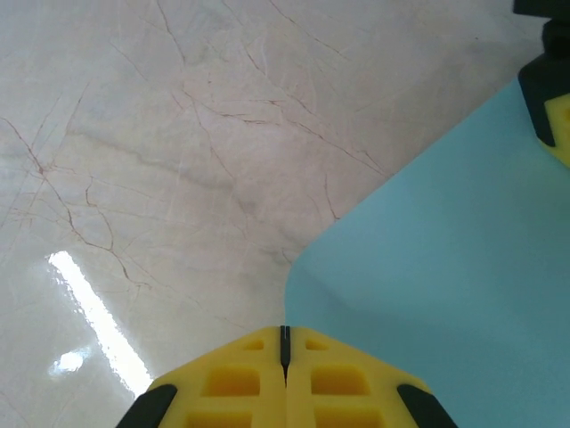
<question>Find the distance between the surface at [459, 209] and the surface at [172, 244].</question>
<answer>It comes to 10.3 cm.</answer>
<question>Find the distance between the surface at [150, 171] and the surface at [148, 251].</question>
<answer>It comes to 2.9 cm.</answer>
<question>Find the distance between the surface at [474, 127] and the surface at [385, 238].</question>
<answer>It comes to 5.5 cm.</answer>
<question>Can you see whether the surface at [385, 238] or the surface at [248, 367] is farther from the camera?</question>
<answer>The surface at [385, 238] is deeper.</answer>
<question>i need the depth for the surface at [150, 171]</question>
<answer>Estimated at 12.8 cm.</answer>
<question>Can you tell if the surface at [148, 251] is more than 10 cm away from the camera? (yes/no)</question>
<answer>Yes.</answer>
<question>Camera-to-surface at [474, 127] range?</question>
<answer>Maybe 13.0 cm.</answer>
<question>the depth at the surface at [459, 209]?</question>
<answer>Maybe 12.5 cm.</answer>
